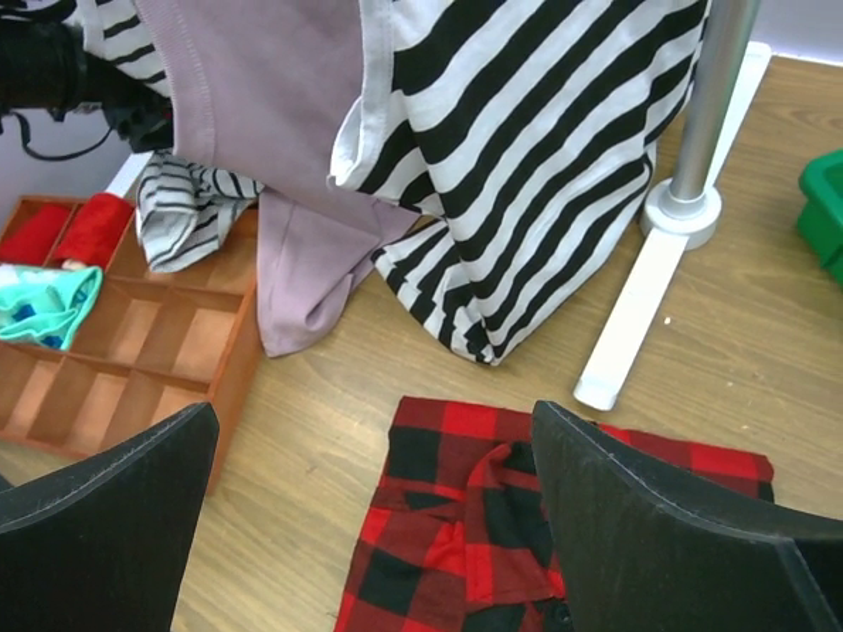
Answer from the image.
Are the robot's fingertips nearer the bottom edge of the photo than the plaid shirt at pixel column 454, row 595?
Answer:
No.
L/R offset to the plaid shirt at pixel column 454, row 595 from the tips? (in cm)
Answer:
Right 4.7cm.
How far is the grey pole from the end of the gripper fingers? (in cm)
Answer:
33.5cm.
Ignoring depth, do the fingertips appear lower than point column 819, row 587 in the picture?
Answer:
No.
